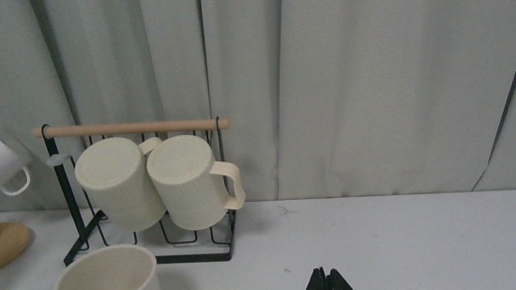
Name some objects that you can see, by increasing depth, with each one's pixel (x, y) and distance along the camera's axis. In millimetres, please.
1. glossy white mug: [113, 172]; 412 mm
2. glossy white mug: [184, 171]; 413 mm
3. black wire dish rack: [217, 244]; 535 mm

